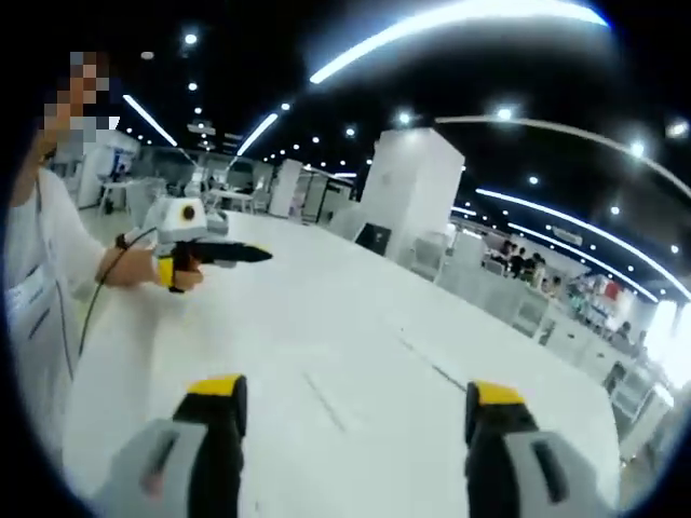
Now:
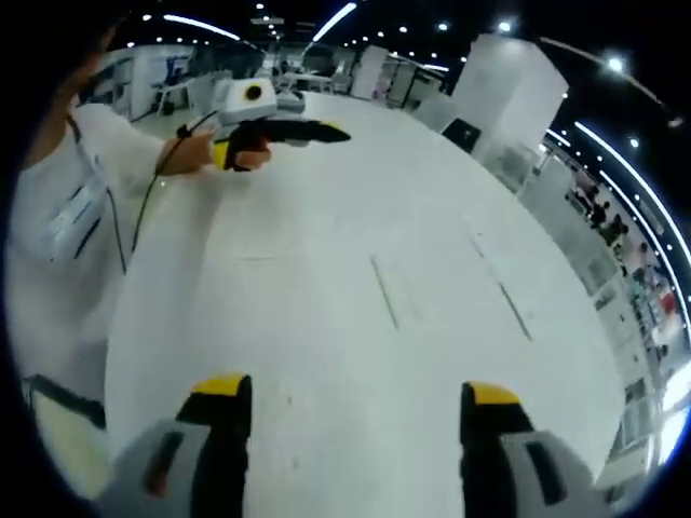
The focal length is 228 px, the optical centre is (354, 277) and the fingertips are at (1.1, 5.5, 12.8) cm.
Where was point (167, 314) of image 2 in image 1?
[121, 426]
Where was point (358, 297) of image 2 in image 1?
[300, 410]
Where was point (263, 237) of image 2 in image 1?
[203, 359]
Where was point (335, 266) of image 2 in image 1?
[272, 384]
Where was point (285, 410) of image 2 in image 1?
[255, 515]
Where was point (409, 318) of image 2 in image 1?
[352, 422]
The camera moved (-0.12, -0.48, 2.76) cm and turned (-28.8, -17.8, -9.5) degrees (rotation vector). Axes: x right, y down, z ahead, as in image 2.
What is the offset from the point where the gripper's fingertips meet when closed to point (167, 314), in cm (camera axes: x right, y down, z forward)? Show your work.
Match in image 1: (121, 426)
Lens distortion: too large to triangulate
Depth: about 17.2 cm
Right of the camera: about -19.2 cm
Down from the camera: about 3.8 cm
Offset = (right, down, depth) - fingertips = (-19.2, 3.8, 17.2) - (1.1, 5.5, 12.8) = (-20.3, -1.7, 4.4) cm
Between the fingers? no
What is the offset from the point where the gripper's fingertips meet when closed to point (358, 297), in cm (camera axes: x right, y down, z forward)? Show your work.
Match in image 1: (300, 410)
Lens distortion: too large to triangulate
Depth: about 27.2 cm
Right of the camera = (x - centre x) * depth / focal length = (358 - 354) * 27.2 / 228 = 0.5 cm
Down from the camera = (y - centre y) * depth / focal length = (297 - 277) * 27.2 / 228 = 2.4 cm
Offset = (right, down, depth) - fingertips = (0.5, 2.4, 27.2) - (1.1, 5.5, 12.8) = (-0.6, -3.1, 14.4) cm
Between the fingers? no
